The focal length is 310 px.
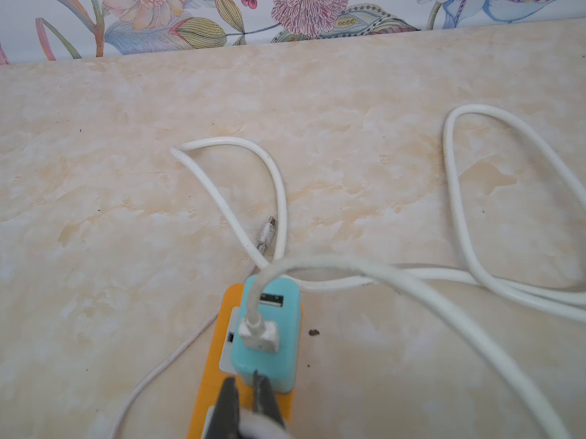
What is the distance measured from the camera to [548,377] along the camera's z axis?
7.91 inches

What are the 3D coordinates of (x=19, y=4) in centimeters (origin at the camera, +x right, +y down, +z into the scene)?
(-34.7, -25.5, 34.5)

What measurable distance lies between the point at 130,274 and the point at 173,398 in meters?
0.09

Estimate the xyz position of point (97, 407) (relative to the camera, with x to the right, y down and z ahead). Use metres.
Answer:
(-0.119, 0.107, 0.171)

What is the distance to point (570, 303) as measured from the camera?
0.736ft

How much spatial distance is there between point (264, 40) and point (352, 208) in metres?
0.28

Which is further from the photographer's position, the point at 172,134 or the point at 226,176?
the point at 172,134

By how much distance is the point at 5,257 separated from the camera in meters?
0.22

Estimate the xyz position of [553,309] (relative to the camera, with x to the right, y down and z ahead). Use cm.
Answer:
(15.8, 5.2, 22.1)

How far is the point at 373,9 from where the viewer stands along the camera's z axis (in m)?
0.41

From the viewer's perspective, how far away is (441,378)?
0.645 feet

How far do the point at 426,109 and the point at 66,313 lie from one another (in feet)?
1.16

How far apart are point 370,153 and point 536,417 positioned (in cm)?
19.6

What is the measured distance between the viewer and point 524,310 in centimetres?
22.1

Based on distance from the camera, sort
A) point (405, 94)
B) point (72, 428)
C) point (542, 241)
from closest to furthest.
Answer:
point (72, 428), point (542, 241), point (405, 94)

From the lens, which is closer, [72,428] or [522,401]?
[72,428]

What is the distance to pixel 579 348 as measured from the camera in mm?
211

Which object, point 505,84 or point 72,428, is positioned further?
point 505,84

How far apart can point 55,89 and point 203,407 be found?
394 millimetres

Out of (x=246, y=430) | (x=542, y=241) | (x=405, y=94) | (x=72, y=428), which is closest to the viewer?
(x=246, y=430)

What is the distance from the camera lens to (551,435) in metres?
0.18

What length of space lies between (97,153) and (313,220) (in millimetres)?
221

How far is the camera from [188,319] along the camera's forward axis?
0.20 meters
